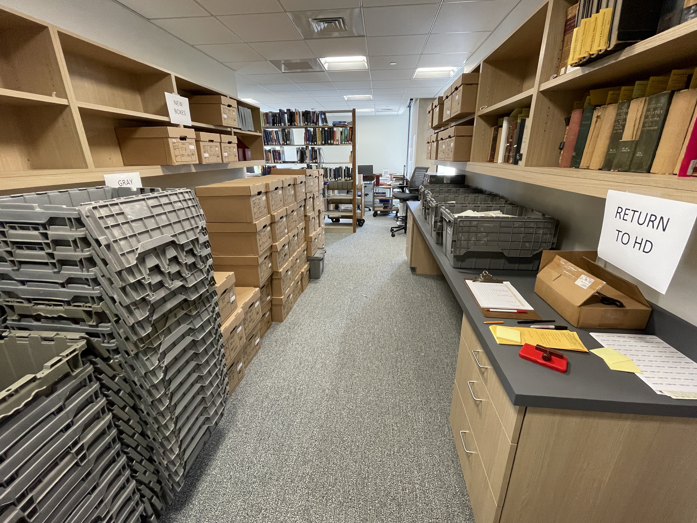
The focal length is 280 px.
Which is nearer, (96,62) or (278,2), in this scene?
(96,62)

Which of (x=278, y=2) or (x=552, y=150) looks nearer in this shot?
(x=552, y=150)

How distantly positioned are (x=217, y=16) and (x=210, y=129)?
3.31 feet

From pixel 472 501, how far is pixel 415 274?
2.53 metres

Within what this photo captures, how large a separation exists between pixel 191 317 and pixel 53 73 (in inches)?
60.3

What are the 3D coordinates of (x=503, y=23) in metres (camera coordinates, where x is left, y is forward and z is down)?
(-1.51, 2.73, -2.31)

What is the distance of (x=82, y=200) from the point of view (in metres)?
1.25

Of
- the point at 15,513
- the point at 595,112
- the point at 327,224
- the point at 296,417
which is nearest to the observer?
the point at 15,513

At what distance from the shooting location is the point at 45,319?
3.07 ft

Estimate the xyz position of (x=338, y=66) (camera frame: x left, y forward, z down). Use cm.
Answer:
(15, 418, -288)

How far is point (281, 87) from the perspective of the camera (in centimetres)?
526

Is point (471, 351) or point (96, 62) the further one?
point (96, 62)

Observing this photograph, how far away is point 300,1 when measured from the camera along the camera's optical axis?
2.37 m

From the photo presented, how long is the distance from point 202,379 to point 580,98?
210cm

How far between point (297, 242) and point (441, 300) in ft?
5.25

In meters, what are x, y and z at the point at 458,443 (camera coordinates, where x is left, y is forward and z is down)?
(-0.51, 1.34, 0.85)

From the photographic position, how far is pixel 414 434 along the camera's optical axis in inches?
59.4

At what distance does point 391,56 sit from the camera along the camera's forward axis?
3.71 metres

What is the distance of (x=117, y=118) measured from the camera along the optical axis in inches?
84.5

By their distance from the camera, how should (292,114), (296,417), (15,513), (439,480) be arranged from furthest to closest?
(292,114), (296,417), (439,480), (15,513)

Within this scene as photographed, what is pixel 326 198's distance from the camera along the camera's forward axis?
228 inches

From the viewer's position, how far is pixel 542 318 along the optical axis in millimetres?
1125

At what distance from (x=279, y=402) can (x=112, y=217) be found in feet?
4.43
